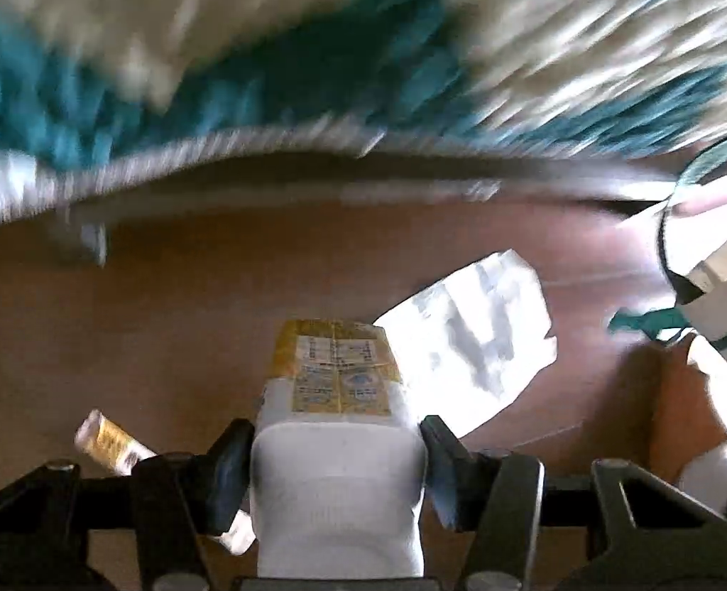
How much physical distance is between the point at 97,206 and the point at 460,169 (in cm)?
22.6

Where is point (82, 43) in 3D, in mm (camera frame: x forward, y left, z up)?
(125, 80, 73)

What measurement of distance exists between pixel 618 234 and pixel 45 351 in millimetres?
552

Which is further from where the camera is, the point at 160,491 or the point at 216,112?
the point at 216,112

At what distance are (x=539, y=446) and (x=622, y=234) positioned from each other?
24.3 cm

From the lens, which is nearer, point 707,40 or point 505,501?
point 505,501

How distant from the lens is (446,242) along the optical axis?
0.452 meters

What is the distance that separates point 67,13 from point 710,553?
177 mm

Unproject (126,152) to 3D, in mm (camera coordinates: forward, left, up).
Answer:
(188, 92, 56)

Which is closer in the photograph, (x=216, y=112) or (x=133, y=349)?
(x=216, y=112)

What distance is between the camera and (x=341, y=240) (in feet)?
1.401

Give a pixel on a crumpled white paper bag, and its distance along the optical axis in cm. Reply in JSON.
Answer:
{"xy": [473, 327], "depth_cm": 44.8}

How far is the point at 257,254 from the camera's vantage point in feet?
1.338

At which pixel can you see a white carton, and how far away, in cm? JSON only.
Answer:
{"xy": [336, 455], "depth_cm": 11.2}

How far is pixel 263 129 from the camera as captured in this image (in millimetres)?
205

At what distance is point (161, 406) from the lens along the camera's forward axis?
371mm

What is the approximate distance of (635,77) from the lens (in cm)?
18.6

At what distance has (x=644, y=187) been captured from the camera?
16.92 inches

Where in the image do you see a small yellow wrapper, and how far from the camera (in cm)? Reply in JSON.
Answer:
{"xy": [108, 442], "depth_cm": 34.7}

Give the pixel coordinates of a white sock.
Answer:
(713,473)

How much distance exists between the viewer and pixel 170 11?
0.124 metres
